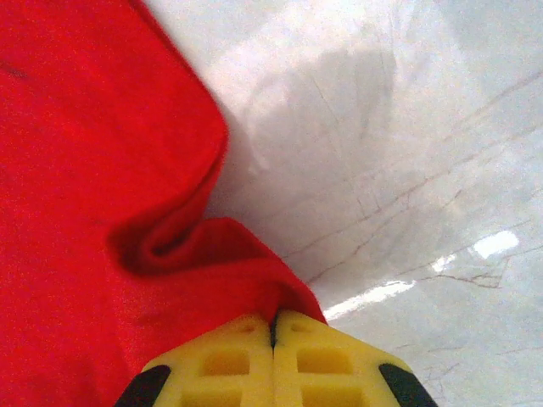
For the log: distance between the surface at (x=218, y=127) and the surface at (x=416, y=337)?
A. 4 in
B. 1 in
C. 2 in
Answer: A.
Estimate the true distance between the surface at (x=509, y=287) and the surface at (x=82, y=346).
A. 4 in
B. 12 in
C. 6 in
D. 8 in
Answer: C.
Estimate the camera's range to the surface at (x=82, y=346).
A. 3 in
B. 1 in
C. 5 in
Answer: C.
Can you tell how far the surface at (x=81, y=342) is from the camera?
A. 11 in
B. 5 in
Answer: B.
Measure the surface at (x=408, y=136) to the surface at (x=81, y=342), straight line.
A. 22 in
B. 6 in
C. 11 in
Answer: B.
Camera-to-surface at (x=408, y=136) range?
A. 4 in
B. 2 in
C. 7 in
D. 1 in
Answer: A.
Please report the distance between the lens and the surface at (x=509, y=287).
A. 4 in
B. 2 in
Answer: A.
